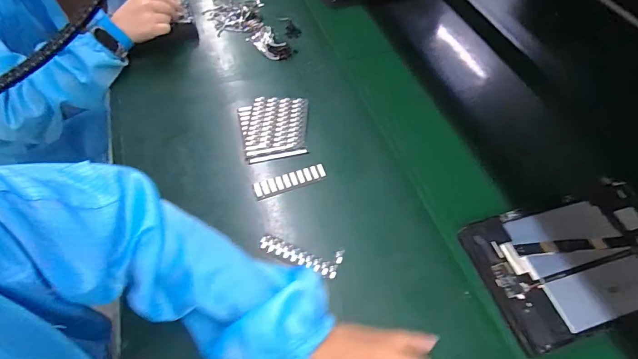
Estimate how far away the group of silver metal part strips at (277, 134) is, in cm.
55.2
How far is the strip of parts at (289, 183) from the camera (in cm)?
49.7
